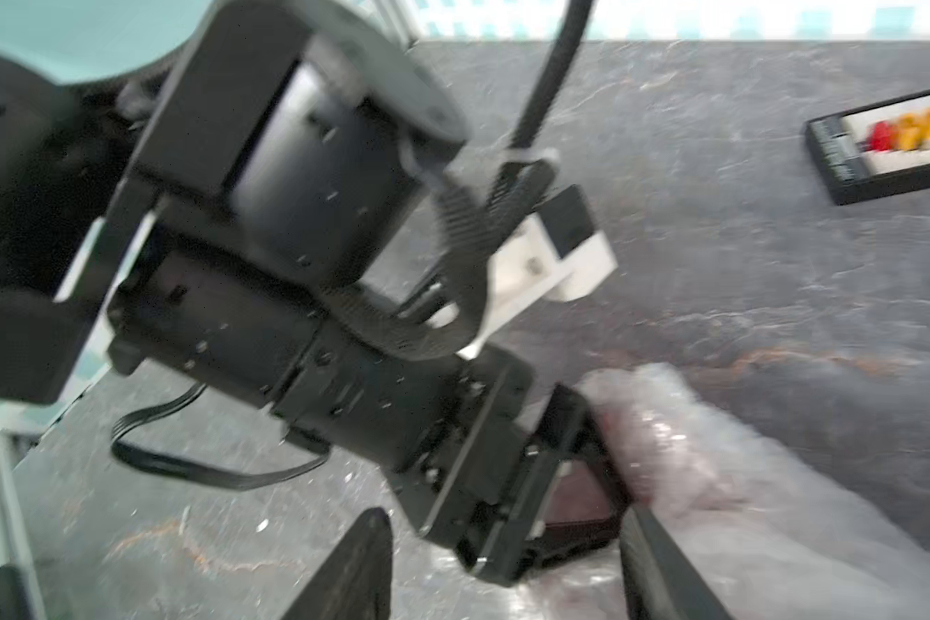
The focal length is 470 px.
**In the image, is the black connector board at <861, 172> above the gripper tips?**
Yes.

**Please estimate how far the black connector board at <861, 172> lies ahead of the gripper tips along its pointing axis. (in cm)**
Roughly 24 centimetres.

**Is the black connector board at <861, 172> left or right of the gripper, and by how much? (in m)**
Right: 0.23 metres.

